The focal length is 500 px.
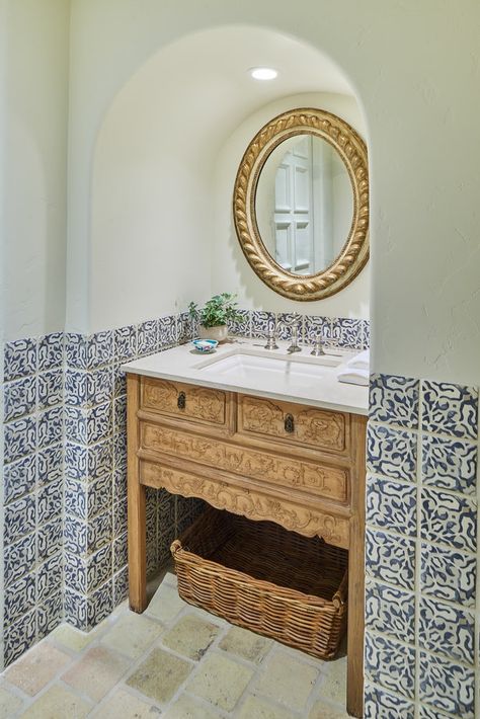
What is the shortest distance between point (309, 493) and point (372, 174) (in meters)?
0.91

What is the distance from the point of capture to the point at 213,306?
2197 millimetres

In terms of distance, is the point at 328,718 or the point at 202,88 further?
the point at 202,88

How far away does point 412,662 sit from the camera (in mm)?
1291

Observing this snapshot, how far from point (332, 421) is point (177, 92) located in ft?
4.06

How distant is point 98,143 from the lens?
1.65 meters

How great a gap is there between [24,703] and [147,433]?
0.88 meters

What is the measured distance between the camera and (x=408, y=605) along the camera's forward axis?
50.4 inches

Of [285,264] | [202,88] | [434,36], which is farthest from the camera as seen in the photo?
[285,264]

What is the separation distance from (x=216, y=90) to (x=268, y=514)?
4.92 feet

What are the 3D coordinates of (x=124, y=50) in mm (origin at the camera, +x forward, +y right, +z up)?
(1591, -367, 979)

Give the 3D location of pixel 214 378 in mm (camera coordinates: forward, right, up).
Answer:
(1650, -85, -62)

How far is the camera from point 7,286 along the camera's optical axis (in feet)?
5.07

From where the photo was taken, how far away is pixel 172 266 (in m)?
2.09

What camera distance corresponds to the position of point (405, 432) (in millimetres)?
1252

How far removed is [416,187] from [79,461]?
53.8 inches

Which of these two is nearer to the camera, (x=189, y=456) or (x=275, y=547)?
(x=189, y=456)

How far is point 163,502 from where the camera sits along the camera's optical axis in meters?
2.14

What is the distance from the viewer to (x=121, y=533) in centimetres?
192

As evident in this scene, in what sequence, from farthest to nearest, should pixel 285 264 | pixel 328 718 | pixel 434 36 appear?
pixel 285 264, pixel 328 718, pixel 434 36

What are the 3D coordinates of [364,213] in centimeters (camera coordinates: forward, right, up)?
(194, 48, 56)

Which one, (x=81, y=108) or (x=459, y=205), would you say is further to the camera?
(x=81, y=108)

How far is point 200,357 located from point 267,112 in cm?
107
